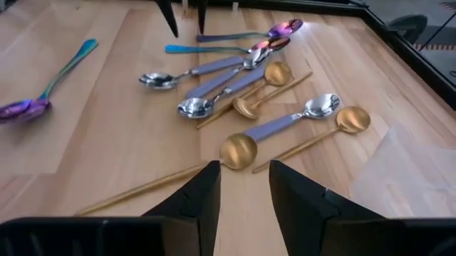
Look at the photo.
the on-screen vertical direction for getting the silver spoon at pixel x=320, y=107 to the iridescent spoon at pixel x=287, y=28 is up
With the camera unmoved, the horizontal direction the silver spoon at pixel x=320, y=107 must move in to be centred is left.
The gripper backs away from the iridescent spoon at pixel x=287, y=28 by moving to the left.
